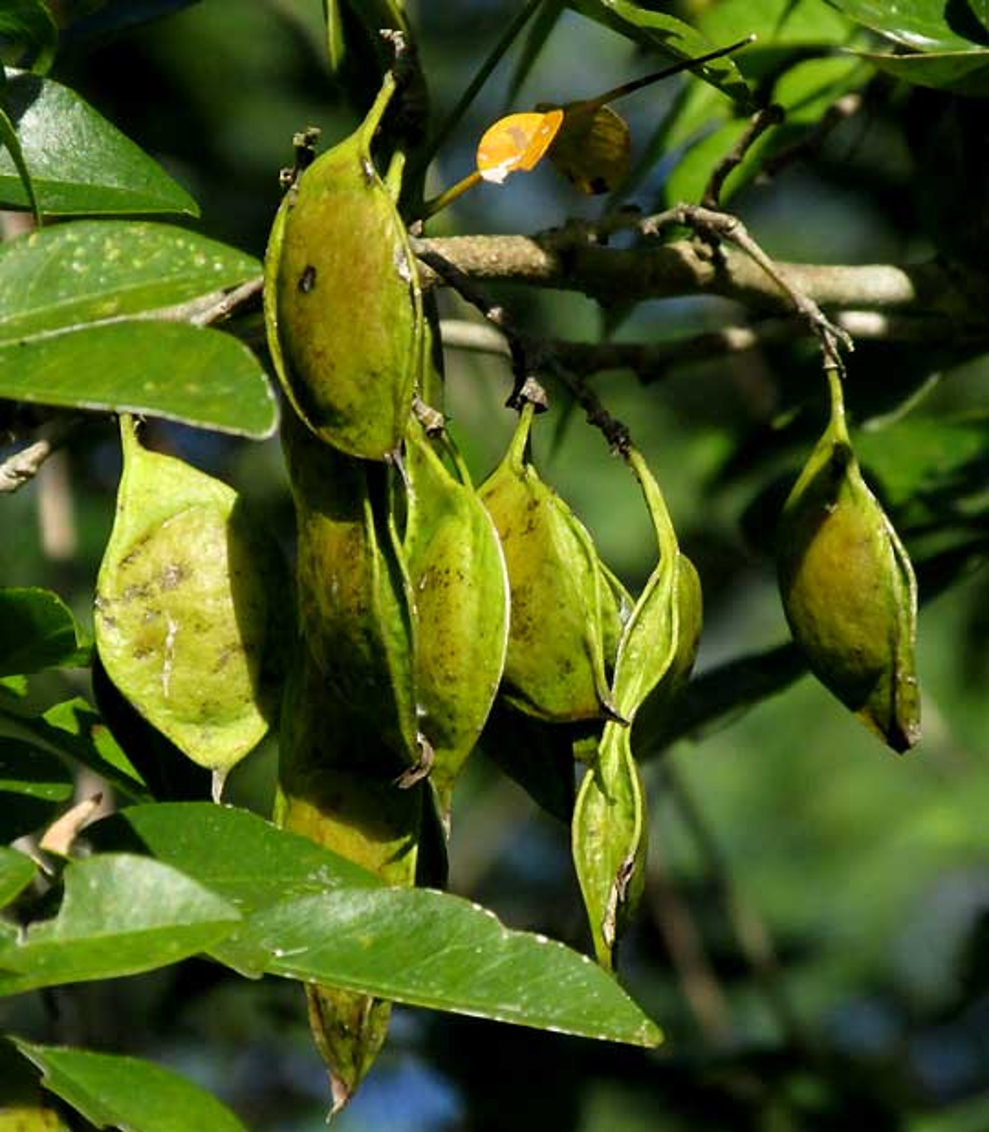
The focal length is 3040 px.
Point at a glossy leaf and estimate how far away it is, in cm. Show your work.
Location: (445, 962)
Opposite edges: (259, 914), (658, 1032)
Apparent size = √((658 − 259)² + (1032 − 914)²) = 416 px
Physical size ≈ 6.0 cm
Distance from the camera = focal length × physical size ÷ apparent size = 3040 × 6.0 ÷ 416 = 43.8 cm
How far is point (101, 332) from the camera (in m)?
0.42
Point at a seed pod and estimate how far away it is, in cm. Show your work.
Location: (616, 764)
Opposite edges: (597, 958), (638, 453)
Apparent size = √((638 − 597)² + (958 − 453)²) = 507 px
Physical size ≈ 7.7 cm
Distance from the camera = focal length × physical size ÷ apparent size = 3040 × 7.7 ÷ 507 = 46.2 cm
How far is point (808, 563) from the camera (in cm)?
48.6
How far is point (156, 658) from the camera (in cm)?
46.6
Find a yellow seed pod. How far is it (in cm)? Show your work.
Location: (348, 832)
Opposite edges: (304, 653), (348, 1099)
Apparent size = √((348 − 304)² + (1099 − 653)²) = 448 px
Physical size ≈ 6.9 cm
Distance from the camera = focal length × physical size ÷ apparent size = 3040 × 6.9 ÷ 448 = 46.8 cm
